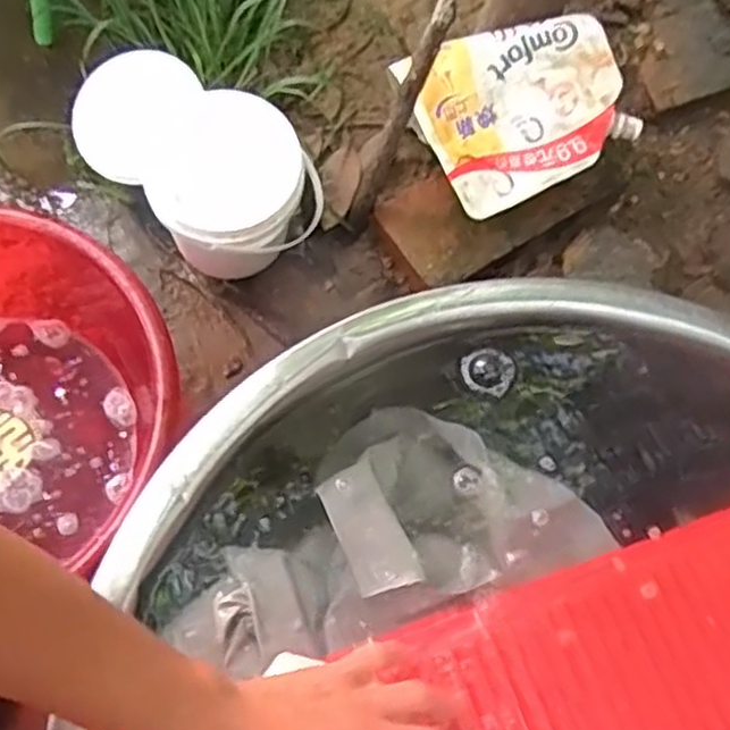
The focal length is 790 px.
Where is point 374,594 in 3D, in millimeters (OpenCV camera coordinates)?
(4, 154, 526)

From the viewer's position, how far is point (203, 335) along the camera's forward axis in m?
0.747

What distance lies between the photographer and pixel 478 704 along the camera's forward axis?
1.624 feet

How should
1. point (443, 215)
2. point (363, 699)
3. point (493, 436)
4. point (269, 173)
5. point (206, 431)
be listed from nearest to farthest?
point (363, 699), point (206, 431), point (493, 436), point (269, 173), point (443, 215)

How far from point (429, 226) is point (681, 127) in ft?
1.012

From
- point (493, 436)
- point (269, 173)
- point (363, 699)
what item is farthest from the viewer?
point (269, 173)

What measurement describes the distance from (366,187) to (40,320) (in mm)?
329

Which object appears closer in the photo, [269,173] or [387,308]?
[387,308]

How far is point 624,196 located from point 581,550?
15.93 inches

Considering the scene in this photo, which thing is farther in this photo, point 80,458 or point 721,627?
point 80,458

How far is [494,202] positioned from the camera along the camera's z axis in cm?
72.9

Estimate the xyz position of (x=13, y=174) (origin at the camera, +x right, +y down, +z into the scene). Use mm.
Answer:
(-358, -193, 773)

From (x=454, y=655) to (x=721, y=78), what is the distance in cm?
65.2

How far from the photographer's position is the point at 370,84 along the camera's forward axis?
2.622 ft

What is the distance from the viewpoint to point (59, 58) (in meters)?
0.857

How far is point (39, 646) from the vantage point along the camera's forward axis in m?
0.318

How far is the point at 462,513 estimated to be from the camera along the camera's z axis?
1.885 ft

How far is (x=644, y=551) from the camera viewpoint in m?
0.561

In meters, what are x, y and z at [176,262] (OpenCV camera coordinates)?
(-0.186, -0.099, 0.758)

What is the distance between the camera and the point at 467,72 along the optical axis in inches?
28.72

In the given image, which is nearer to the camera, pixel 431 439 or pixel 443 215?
pixel 431 439

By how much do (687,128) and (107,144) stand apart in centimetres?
58.4

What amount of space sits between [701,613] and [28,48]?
2.775 ft
